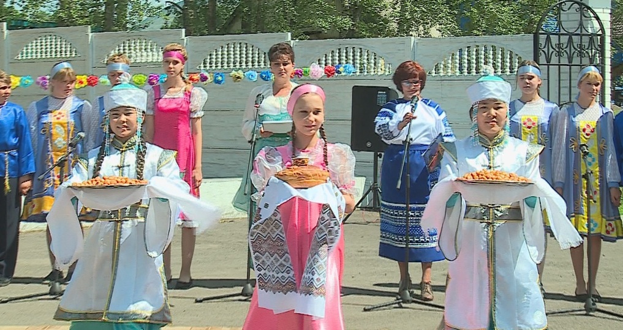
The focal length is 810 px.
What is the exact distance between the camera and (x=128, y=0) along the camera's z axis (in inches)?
870

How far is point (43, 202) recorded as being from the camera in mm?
6945

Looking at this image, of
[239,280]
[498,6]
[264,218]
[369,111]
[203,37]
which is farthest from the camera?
[498,6]

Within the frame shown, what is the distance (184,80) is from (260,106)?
0.82m

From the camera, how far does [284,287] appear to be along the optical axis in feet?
13.1

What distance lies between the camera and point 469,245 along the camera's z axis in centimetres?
445

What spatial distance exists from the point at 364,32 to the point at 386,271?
12103mm

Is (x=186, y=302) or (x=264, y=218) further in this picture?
(x=186, y=302)

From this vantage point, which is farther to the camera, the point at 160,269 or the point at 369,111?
the point at 369,111

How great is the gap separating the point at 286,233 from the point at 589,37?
870cm

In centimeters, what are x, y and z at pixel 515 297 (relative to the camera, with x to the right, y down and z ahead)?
(109, 71, 433)

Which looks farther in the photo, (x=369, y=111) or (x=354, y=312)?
(x=369, y=111)

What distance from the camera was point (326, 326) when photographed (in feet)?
13.2

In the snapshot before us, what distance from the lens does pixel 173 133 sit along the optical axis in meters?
6.62

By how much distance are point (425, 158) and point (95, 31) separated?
17.5 metres

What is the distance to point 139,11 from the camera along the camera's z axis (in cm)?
2280

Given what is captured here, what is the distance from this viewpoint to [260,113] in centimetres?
634

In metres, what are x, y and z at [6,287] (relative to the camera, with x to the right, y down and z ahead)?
(-2.68, 1.08, 7.09)

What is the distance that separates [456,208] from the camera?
4.37 metres

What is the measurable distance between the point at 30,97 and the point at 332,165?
12614mm

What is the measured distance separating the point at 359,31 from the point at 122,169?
15.4m

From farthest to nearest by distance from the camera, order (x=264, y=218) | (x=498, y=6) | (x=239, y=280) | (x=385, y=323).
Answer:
(x=498, y=6) → (x=239, y=280) → (x=385, y=323) → (x=264, y=218)

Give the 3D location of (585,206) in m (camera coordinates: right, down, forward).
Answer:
(2.17, 0.32, 6.38)
